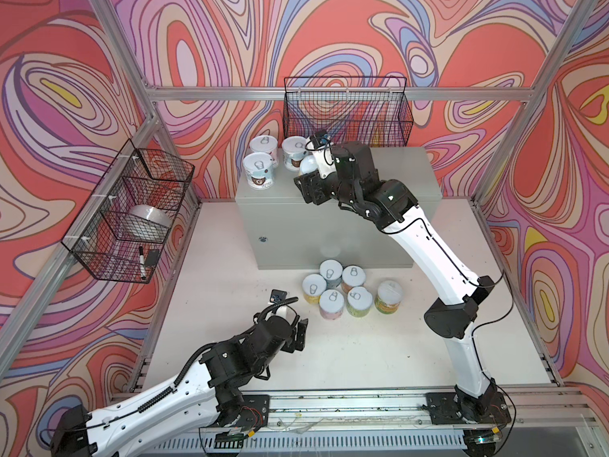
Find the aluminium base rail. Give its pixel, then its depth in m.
(378, 422), 0.742 m
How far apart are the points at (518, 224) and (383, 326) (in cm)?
59.4
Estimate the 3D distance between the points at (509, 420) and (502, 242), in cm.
62.0
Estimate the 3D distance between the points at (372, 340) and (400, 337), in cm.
8.6
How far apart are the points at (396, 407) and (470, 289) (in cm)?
45.0
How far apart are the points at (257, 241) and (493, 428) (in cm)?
78.5
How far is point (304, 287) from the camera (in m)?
0.919
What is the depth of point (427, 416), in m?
0.746
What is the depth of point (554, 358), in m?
0.878
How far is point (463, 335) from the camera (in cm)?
56.6
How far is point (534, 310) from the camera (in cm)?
95.6
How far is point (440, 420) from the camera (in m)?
0.733
